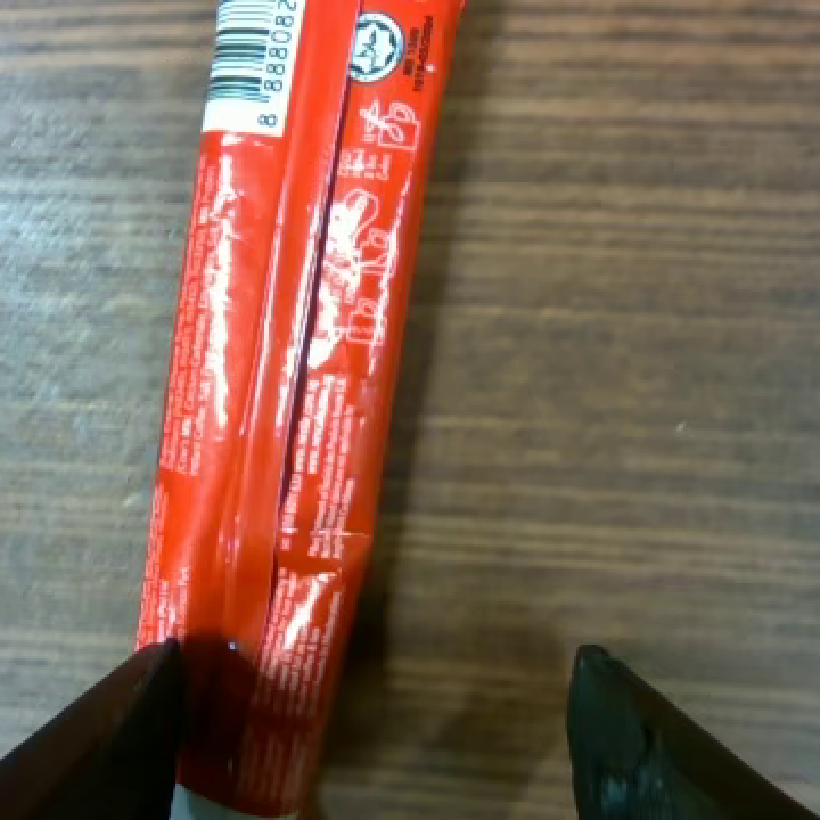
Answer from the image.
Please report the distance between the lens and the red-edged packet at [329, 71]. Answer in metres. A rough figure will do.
0.09 m

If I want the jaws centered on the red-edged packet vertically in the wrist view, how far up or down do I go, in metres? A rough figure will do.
Up: 0.07 m

